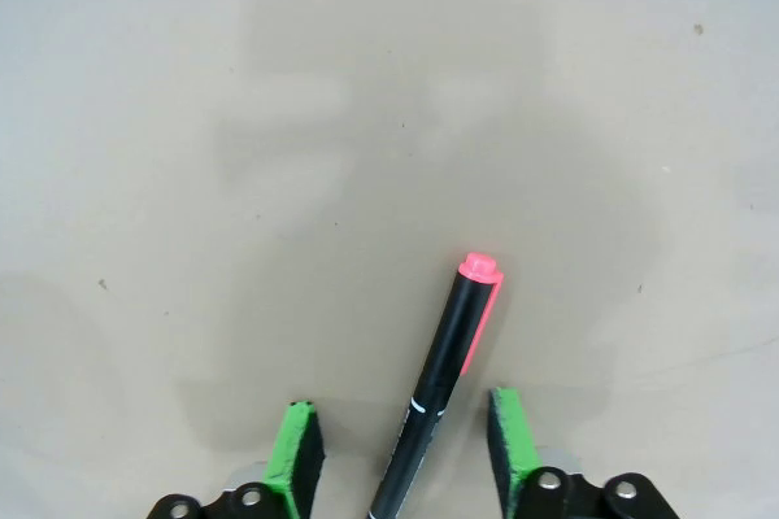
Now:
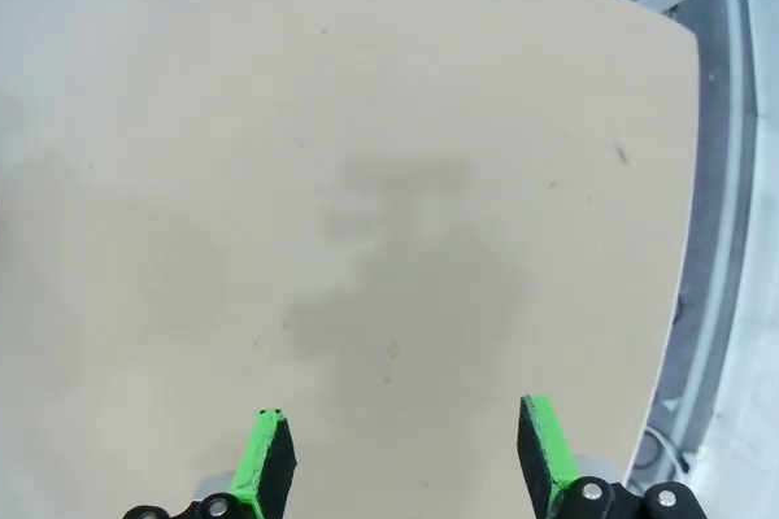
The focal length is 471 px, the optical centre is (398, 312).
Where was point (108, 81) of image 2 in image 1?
[114, 60]
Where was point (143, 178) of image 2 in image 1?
[248, 329]
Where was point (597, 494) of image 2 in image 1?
on the gripper
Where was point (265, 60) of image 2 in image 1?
[581, 61]
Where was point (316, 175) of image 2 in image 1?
[645, 347]
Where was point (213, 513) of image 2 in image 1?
on the gripper
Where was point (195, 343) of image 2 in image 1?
out of view
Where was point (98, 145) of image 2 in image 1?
[110, 237]
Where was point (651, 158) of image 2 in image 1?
out of view
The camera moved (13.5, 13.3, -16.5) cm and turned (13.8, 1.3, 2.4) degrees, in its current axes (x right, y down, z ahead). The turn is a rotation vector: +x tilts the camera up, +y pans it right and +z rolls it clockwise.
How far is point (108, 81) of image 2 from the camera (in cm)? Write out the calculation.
Match in image 1: (114, 60)
Lens distortion: too large to triangulate
Estimated depth ≈ 27.4 cm
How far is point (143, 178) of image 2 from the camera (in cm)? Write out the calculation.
Match in image 1: (248, 329)
Lens distortion: too large to triangulate
Estimated depth ≈ 29.1 cm
